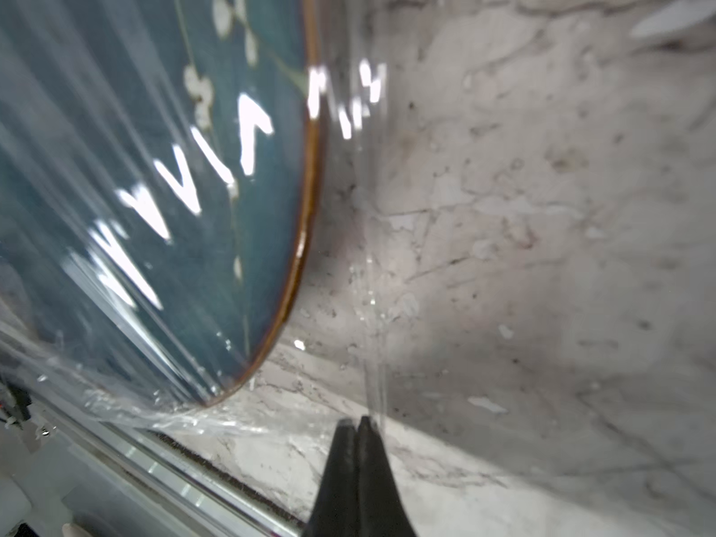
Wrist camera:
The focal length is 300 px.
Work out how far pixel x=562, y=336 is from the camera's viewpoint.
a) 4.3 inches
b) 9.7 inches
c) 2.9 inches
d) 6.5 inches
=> c
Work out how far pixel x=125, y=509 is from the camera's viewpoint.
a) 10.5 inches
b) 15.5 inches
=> a
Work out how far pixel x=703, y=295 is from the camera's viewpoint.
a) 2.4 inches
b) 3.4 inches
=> a
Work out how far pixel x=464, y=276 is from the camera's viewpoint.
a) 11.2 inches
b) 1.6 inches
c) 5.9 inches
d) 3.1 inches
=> d
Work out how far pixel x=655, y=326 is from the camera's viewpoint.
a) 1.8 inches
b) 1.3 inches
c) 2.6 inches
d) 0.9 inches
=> c
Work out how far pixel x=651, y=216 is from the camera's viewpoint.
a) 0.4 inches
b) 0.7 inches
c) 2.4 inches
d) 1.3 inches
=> c
